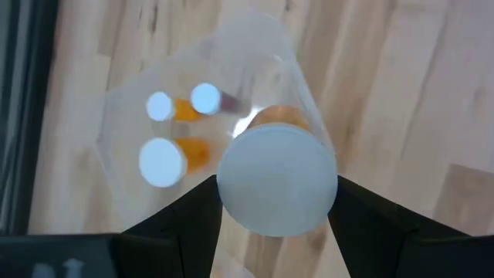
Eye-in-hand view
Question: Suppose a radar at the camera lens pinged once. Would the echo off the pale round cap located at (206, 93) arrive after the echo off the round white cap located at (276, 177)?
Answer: Yes

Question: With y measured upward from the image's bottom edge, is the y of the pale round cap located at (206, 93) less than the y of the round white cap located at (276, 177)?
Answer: No

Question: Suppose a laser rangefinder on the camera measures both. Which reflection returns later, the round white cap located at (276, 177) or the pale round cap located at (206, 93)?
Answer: The pale round cap

